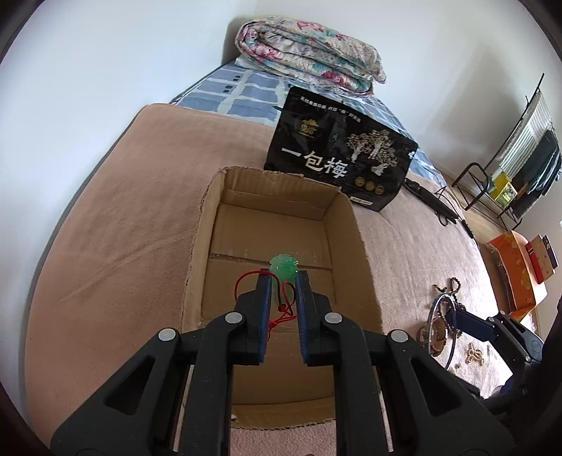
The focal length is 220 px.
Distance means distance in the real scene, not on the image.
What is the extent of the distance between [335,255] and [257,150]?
239 mm

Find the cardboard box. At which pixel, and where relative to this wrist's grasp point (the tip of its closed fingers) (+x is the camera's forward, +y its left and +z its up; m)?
[352,226], offset (0.124, -0.087, 0.029)

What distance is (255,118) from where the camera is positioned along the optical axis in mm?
488

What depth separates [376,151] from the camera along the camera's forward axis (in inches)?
12.34

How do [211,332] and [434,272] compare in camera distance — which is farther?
[434,272]

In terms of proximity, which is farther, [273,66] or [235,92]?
[273,66]

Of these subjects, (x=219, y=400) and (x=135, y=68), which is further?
(x=135, y=68)

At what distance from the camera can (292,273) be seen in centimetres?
11.9

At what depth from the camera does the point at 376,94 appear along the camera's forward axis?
4.253 ft

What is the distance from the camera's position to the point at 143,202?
9.78 inches

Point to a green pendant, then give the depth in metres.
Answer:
(283, 267), 0.120 metres

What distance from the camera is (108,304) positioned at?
161mm

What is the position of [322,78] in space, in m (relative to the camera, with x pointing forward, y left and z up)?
(0.867, -0.200, 0.688)

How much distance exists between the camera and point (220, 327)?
0.07 metres

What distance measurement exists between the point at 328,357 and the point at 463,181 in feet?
8.56

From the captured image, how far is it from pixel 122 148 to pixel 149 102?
163 millimetres

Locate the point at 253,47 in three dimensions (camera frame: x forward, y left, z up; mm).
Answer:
(720, 123, 763)

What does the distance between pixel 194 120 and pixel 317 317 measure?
438mm

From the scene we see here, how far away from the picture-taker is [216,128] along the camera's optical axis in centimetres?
39.2
